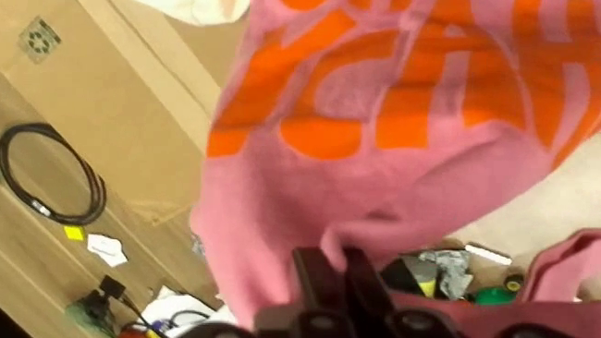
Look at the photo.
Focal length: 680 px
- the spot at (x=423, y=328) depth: 12.8 centimetres
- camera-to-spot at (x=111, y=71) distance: 65.7 centimetres
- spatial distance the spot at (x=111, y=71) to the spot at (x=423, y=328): 58.2 centimetres
